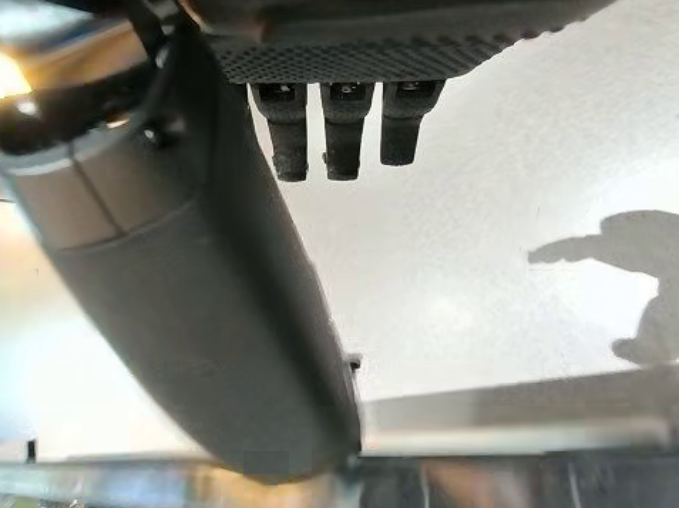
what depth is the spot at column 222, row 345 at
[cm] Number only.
6.8
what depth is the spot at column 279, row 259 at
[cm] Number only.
6.9
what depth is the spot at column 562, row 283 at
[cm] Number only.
19.7
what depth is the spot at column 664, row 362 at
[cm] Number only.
17.2
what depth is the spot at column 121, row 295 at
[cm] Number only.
6.0
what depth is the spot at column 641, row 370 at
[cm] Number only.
17.6
